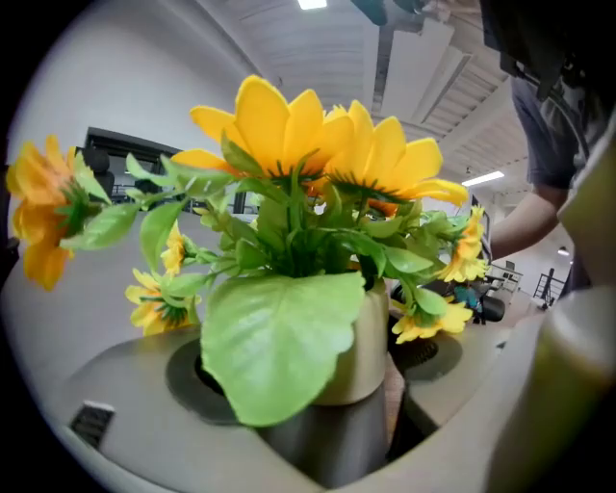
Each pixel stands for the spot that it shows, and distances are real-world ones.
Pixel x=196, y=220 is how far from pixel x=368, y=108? Estimated: 261cm.
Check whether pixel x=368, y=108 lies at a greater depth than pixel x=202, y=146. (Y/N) Y
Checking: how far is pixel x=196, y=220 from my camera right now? It's about 55cm away.
